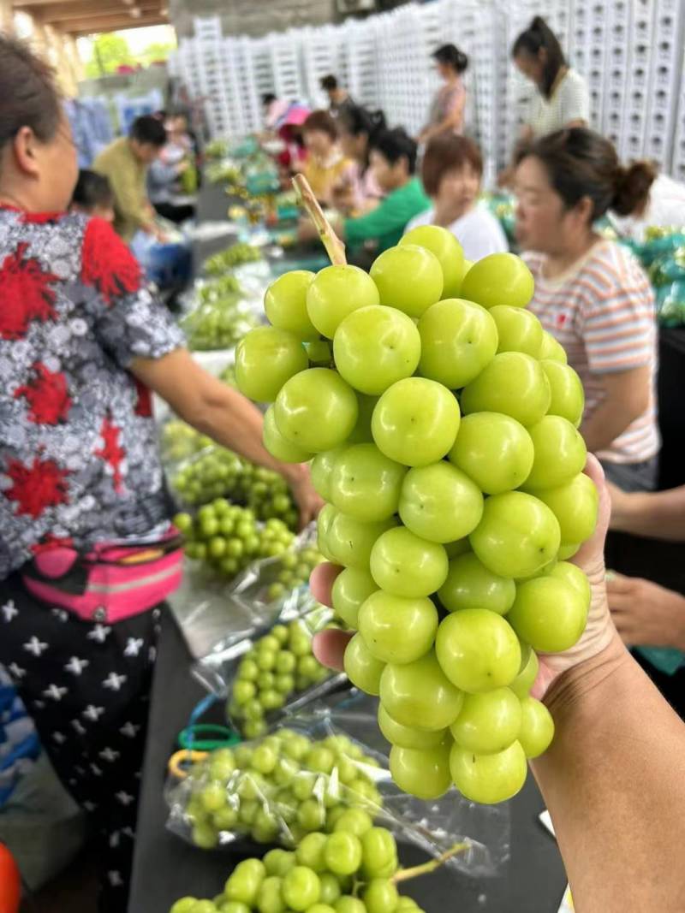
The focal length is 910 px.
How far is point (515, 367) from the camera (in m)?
0.34
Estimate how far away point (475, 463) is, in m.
0.33
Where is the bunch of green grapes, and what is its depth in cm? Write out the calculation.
Position in the image: (437, 495)
Endpoints: (391, 249), (496, 797)
Size in pixels = sqrt((496 - 391)**2 + (797 - 249)**2) = 558 px
Actual size ~ 20.9 cm
Depth = focal length * actual size / size in pixels = 910 * 20.9 / 558 = 34.1 cm
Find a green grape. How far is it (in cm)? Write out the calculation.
Position in the image: (488, 721)
Endpoints: (456, 744), (519, 700)
Size in pixels = sqrt((519 - 456)**2 + (744 - 700)**2) = 77 px
Actual size ~ 2.8 cm
Depth = focal length * actual size / size in pixels = 910 * 2.8 / 77 = 33.1 cm
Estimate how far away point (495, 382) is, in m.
0.34
